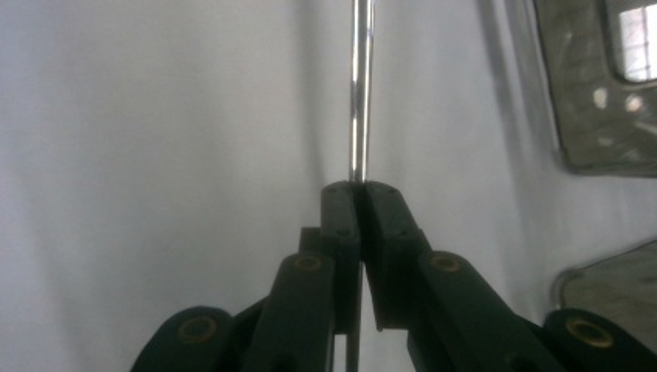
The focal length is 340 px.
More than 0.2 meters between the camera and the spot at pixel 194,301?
no
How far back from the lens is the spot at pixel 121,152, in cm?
It's roughly 12.8 centimeters from the lens.
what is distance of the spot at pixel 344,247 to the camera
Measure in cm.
About 7.1 centimeters from the camera.
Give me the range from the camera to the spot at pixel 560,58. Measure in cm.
I'd say 13.6 centimeters.
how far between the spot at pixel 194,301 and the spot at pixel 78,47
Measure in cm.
That's roughly 10.6 centimeters.
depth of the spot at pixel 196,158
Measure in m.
About 0.131 meters from the camera.
